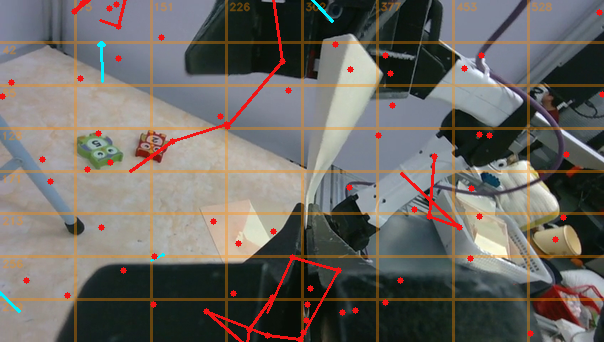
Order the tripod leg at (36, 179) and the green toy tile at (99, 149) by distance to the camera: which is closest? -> The tripod leg.
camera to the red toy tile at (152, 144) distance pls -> 61.8 cm.
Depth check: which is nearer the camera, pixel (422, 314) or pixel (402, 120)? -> Pixel (422, 314).
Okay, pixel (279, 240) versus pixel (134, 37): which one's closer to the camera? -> Pixel (279, 240).
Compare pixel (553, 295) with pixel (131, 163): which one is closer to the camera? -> Pixel (131, 163).
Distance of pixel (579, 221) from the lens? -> 360.8 cm.
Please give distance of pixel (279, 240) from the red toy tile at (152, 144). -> 60.5 cm.
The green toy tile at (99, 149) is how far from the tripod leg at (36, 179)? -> 19.9 cm.
